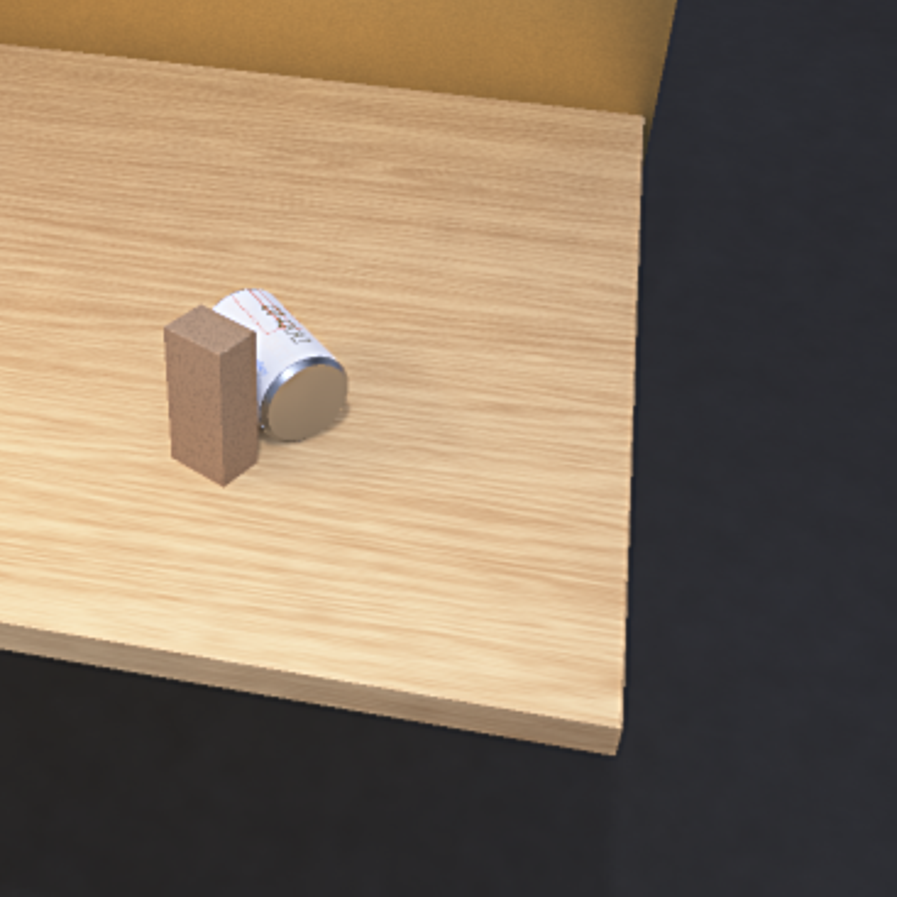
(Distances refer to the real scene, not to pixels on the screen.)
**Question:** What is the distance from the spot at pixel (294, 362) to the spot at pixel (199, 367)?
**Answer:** 8.0 cm

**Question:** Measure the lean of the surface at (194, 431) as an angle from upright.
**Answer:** 0 deg

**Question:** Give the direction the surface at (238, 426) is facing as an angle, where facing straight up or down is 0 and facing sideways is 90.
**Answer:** 90 deg

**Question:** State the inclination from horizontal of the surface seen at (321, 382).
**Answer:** 90 deg

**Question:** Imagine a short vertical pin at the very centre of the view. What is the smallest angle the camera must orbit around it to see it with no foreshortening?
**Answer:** 39 deg

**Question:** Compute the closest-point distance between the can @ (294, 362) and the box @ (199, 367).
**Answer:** 0.9 cm

